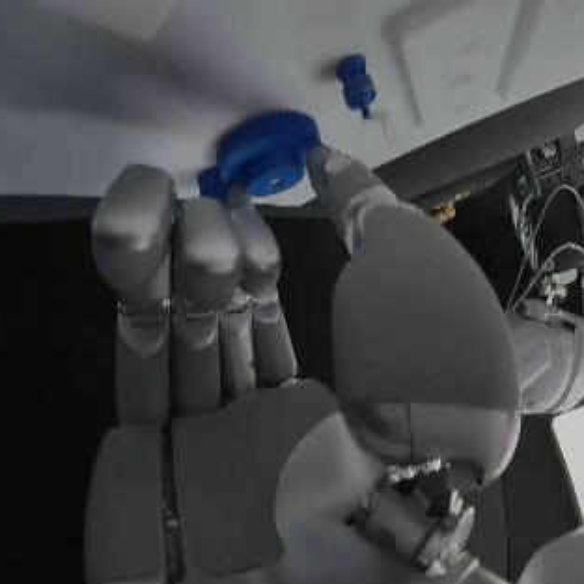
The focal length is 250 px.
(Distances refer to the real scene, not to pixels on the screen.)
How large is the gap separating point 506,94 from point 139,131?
0.774ft

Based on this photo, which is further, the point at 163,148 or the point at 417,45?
the point at 163,148

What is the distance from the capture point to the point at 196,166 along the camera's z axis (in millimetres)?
134

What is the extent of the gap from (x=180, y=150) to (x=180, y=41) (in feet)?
0.20

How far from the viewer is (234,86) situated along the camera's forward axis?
8.2 centimetres

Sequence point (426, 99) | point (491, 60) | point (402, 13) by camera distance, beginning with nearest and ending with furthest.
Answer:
point (402, 13) < point (491, 60) < point (426, 99)

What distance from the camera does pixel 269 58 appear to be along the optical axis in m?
0.07

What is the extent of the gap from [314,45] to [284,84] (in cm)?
2.1

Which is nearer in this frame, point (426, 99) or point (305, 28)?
point (305, 28)

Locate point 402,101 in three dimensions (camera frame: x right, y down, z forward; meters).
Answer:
(0.065, -0.086, 0.119)

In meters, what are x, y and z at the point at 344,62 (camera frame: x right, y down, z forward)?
(0.021, -0.071, 0.080)

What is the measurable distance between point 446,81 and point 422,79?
0.02 metres

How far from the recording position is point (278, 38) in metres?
0.06

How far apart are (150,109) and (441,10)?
4.42 inches

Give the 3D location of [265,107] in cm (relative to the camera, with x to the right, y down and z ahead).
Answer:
(-1.2, -6.6, 10.0)

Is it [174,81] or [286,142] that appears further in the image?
[286,142]

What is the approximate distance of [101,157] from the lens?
0.09 m

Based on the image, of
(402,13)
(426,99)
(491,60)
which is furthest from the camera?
(426,99)

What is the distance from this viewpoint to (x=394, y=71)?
9.2 centimetres

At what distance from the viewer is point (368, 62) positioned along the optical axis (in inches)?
3.29

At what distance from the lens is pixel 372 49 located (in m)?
0.08

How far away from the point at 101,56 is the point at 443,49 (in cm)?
12.5

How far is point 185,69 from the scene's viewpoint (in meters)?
0.07
